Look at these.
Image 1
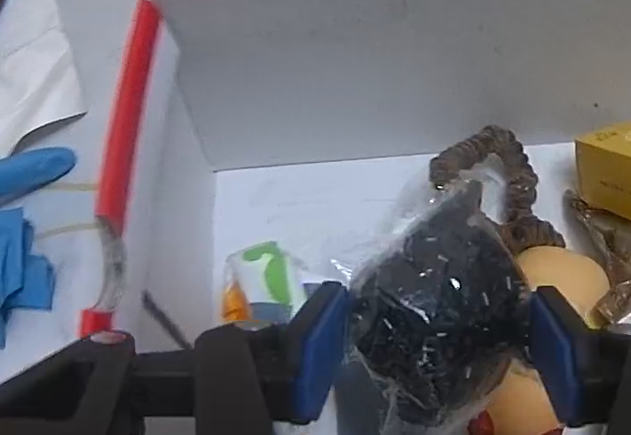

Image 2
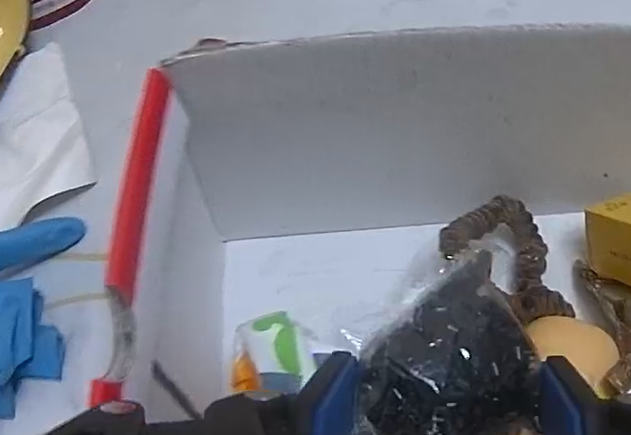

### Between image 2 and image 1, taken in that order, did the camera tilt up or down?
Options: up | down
down

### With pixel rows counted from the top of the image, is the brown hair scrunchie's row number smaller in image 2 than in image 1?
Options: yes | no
no

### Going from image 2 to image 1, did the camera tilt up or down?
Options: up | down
down

